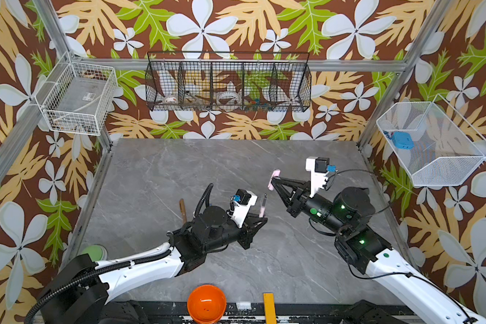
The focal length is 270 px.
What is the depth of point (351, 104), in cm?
110.4
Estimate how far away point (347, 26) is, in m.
0.859
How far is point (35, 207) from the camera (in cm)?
79.8
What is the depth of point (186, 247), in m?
0.607
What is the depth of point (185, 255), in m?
0.587
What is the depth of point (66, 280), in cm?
44.6
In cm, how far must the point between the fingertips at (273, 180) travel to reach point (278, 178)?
1.4
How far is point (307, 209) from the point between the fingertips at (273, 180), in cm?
11.4
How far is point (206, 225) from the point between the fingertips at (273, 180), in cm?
22.0
